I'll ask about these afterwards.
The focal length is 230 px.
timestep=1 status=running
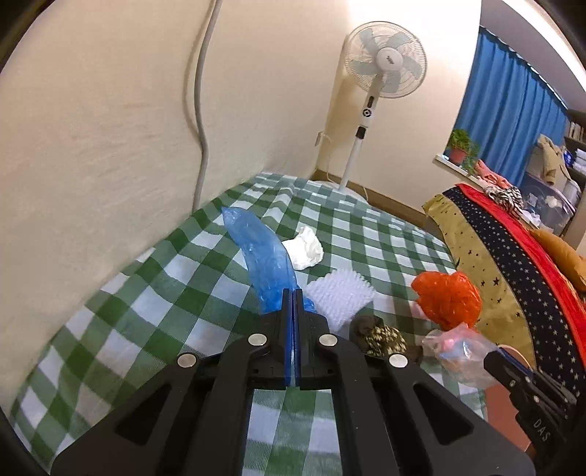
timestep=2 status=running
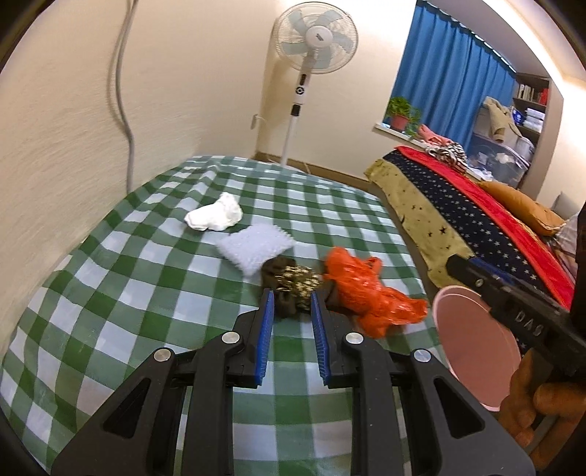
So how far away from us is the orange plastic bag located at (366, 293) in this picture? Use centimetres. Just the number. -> 20.2
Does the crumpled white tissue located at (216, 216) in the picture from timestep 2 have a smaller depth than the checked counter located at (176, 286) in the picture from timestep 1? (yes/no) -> no
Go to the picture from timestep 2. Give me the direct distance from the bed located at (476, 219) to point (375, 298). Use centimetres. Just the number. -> 44.3
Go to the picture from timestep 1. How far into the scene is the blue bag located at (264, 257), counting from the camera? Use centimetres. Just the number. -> 14.5
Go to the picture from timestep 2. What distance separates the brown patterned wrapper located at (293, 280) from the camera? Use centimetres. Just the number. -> 21.1
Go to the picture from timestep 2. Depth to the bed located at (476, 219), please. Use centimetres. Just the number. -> 41.8
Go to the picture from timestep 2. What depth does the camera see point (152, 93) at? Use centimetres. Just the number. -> 25.4
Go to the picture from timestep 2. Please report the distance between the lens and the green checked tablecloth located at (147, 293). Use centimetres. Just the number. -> 18.1
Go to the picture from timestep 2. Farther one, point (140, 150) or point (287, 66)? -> point (287, 66)
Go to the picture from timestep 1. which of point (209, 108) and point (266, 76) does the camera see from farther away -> point (266, 76)
